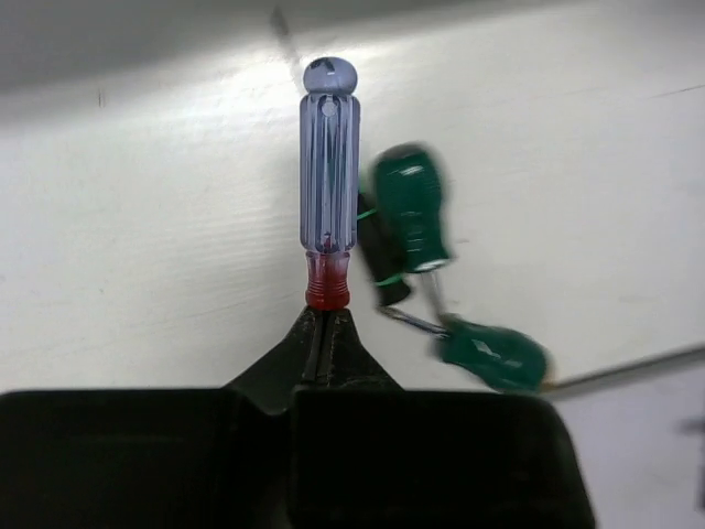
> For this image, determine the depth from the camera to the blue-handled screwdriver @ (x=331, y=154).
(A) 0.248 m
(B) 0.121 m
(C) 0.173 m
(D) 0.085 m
B
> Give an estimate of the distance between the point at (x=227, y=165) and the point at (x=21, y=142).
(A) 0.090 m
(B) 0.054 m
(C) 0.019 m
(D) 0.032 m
A
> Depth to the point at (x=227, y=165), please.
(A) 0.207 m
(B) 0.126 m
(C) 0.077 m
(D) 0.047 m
A
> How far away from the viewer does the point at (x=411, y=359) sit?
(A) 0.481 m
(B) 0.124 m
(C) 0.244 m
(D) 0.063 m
C
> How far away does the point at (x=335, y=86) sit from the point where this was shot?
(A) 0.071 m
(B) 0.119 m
B
